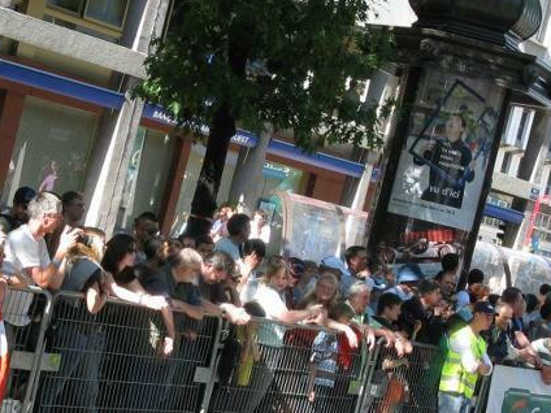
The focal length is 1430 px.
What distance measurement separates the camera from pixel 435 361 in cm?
1452

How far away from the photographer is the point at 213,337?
1191cm

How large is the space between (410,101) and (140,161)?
47.7 feet

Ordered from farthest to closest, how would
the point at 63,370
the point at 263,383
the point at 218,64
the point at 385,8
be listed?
the point at 385,8 > the point at 218,64 > the point at 263,383 > the point at 63,370

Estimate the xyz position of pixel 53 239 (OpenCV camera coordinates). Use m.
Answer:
(-1.93, 0.29, 12.37)

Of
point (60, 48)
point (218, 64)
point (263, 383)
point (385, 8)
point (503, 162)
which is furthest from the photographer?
point (503, 162)

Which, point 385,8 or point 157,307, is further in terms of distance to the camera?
point 385,8

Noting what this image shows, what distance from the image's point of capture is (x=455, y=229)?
17.1 metres

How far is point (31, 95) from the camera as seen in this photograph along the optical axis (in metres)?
27.3

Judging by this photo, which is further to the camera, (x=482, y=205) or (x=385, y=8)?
(x=385, y=8)

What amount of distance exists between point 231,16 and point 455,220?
13.8 feet

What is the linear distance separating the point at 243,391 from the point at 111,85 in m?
17.4

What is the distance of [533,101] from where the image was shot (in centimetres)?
1757

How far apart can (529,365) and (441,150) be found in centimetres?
270

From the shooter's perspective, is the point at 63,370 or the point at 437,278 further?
the point at 437,278

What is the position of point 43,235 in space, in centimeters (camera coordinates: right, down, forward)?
(-167, 21, 1023)

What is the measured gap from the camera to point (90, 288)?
10270 millimetres

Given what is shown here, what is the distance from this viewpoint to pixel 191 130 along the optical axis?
52.5 feet

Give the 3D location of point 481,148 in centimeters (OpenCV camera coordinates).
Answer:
(241, -67, 1708)

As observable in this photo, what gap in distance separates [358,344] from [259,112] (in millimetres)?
2774

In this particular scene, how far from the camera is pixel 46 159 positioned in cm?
2814

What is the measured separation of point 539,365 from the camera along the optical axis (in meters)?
16.1

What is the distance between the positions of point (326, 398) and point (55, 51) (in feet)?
49.5
